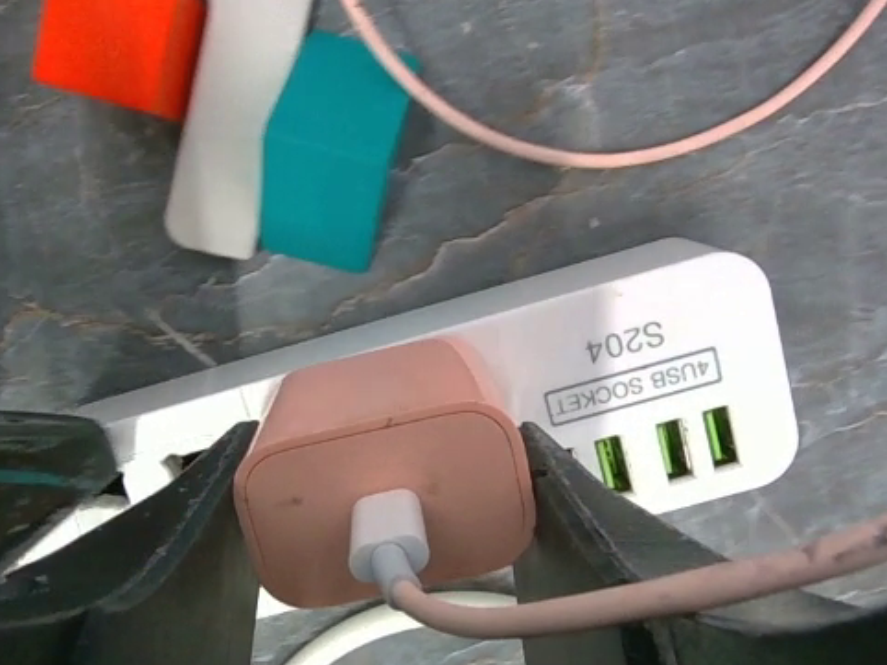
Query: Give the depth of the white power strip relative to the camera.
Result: 15.2 centimetres
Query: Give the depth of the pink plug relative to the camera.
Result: 11.3 centimetres
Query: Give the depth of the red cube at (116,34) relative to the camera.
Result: 15.2 centimetres
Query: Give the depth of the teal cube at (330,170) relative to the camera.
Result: 15.9 centimetres
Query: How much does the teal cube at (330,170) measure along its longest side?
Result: 4.8 centimetres
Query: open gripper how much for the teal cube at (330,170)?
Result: 2.5 centimetres
